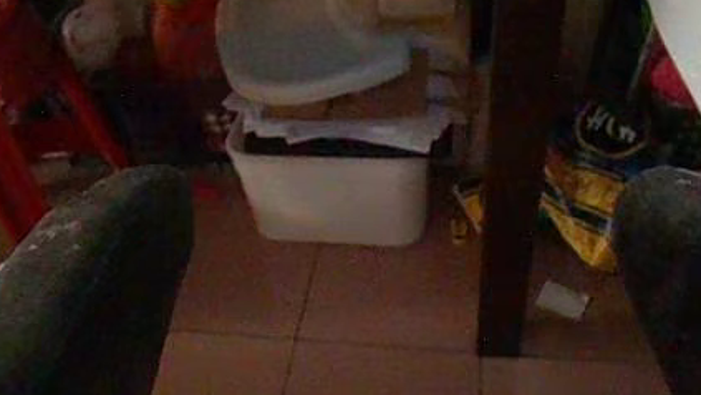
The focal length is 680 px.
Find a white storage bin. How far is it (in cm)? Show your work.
Location: (305, 198)
Endpoints: (240, 176), (427, 214)
Size in the image = sqrt((427 - 240)^2 + (214 - 176)^2) = 191 px
True size ≈ 29.5 cm
Depth = focal length * true size / size in the image = 680 * 29.5 / 191 = 105.0 cm
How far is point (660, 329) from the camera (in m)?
0.089
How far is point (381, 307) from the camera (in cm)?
101.9
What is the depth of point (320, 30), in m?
1.094
